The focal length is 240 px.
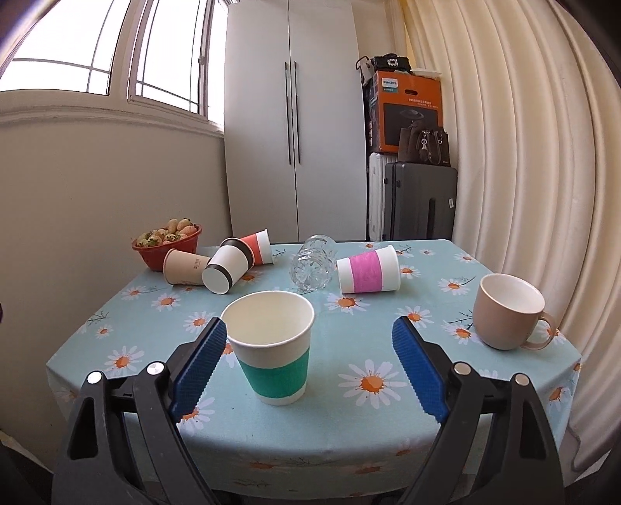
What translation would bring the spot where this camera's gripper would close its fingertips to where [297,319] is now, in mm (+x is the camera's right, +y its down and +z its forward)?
(-9, 15, 69)

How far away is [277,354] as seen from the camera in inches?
6.16

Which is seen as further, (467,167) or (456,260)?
(467,167)

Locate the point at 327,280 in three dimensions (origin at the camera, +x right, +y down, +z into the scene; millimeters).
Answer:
(33, 36, 381)

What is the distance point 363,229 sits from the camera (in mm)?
1748

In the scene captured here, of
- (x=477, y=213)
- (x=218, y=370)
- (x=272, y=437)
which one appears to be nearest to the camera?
(x=272, y=437)

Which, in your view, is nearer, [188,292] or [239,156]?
[188,292]

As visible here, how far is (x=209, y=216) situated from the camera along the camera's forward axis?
1443 millimetres

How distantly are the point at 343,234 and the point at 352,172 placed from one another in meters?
0.464

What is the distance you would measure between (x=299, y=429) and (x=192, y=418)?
102 mm

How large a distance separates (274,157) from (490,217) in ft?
4.576

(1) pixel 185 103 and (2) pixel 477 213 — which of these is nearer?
(2) pixel 477 213

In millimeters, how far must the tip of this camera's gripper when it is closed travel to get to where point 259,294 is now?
90

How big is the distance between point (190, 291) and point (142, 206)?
65.5cm

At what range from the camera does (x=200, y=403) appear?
0.614ft

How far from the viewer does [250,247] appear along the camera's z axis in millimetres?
460

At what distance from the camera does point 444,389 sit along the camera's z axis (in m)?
0.063

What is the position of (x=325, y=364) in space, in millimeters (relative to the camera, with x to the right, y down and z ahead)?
(20, 116, 241)

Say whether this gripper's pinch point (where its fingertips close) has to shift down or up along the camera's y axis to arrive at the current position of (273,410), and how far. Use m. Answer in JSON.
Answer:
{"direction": "down", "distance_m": 0.104}

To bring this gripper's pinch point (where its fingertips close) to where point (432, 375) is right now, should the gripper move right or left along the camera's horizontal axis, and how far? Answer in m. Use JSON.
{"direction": "right", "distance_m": 0.044}

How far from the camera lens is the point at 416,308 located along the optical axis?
0.323 m

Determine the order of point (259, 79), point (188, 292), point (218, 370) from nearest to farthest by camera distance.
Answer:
1. point (218, 370)
2. point (188, 292)
3. point (259, 79)

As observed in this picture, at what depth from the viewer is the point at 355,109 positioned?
4.635 ft

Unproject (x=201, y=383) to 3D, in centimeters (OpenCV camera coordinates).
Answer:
(-4.3, 5.1, 8.0)

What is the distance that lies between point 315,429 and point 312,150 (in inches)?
64.43

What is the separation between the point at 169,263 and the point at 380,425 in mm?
413

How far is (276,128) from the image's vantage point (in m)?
1.482
